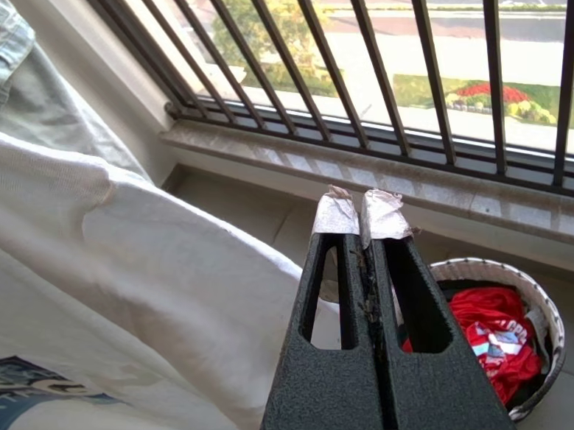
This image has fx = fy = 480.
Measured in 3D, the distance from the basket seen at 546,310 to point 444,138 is 45.4 centimeters.
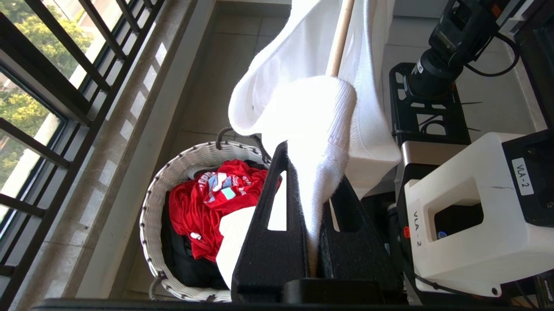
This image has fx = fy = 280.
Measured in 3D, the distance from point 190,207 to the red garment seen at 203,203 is 3.5 centimeters.
